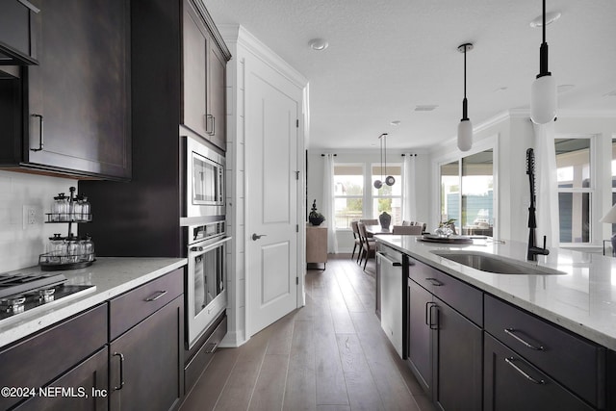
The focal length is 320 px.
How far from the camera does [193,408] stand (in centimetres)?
177

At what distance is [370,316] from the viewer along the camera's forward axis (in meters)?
3.26

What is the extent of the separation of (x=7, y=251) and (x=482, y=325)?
195 cm

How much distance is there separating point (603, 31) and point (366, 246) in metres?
4.20

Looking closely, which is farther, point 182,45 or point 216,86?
point 216,86

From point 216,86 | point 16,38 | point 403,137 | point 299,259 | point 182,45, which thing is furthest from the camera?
point 403,137

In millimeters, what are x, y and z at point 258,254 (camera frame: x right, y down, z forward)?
(-438, 434, 2803)

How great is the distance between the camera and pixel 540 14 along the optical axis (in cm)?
232

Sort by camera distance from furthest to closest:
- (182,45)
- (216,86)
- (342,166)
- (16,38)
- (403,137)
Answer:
(342,166)
(403,137)
(216,86)
(182,45)
(16,38)

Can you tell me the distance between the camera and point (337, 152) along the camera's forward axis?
8023 millimetres

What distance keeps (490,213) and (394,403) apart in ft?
16.6

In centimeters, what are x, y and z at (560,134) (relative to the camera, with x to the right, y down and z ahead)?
(396, -112, 498)

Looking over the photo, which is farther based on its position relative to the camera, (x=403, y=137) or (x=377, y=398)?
(x=403, y=137)

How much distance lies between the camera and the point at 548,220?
473 cm

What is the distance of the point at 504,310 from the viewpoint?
106cm

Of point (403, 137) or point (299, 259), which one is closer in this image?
point (299, 259)

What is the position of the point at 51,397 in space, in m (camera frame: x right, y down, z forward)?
(-0.67, 0.50, 0.83)

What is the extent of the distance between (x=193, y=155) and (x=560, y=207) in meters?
5.68

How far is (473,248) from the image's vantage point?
2127mm

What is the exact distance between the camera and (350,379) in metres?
2.06

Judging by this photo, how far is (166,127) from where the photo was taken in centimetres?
170

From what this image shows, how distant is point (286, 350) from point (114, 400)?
1.54 meters

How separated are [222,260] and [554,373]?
6.77 feet
